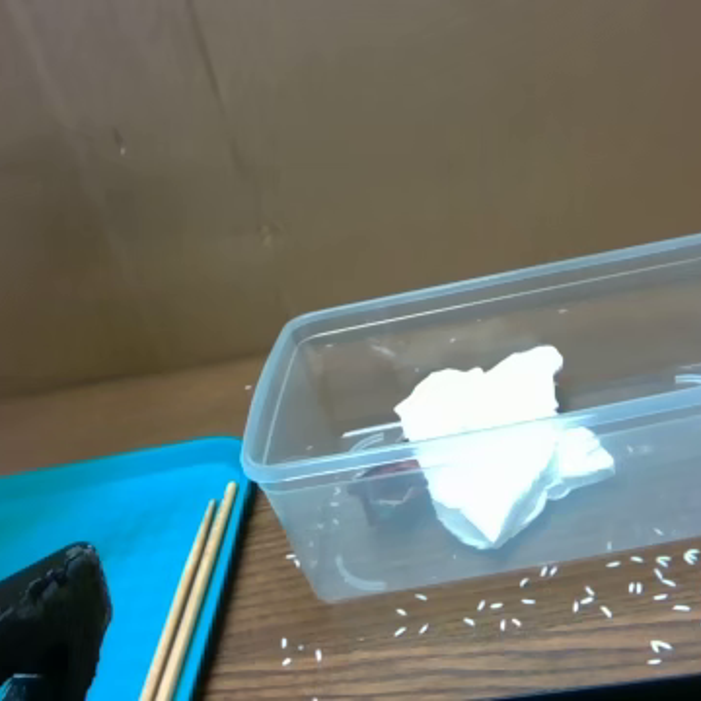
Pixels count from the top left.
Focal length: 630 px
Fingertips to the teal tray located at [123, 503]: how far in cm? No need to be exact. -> Roughly 42 centimetres
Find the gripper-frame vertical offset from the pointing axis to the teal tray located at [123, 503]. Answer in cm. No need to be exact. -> Down 22 centimetres
